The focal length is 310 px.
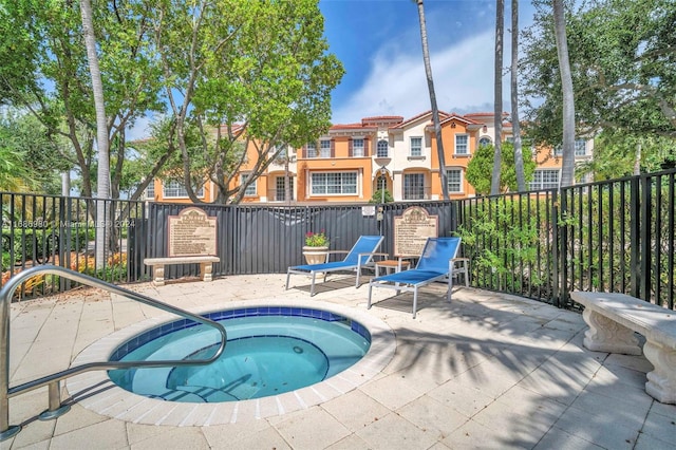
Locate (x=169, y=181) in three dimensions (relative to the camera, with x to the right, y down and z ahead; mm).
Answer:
(-11598, -3018, 21484)

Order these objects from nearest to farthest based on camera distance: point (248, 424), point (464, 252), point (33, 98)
point (248, 424) → point (464, 252) → point (33, 98)

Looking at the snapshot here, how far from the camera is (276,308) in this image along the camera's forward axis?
528 cm

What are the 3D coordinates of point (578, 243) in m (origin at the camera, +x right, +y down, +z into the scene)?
(3.64, 0.28, 4.73)

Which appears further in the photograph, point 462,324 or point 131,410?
point 462,324

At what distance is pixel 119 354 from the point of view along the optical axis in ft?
11.4

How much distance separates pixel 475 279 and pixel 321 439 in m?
5.49

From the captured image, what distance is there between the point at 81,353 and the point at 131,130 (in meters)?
12.6

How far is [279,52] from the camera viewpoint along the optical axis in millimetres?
11938

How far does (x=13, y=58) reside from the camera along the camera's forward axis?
29.6 ft

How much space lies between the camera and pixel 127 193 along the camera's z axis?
2359cm

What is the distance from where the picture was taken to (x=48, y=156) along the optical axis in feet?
50.9

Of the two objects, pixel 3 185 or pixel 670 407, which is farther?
pixel 3 185

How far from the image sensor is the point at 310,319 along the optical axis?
507cm

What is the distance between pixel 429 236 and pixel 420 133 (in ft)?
66.6

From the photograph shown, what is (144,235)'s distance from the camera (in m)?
7.28

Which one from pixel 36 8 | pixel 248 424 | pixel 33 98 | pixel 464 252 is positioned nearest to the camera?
pixel 248 424

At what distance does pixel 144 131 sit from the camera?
1862 centimetres

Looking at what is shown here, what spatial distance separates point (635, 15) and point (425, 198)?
1670 cm

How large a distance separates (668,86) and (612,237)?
11393 millimetres

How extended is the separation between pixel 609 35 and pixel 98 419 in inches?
608

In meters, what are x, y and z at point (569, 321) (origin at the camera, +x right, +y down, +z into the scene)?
(3.09, 1.29, 4.16)

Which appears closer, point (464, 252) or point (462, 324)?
point (462, 324)
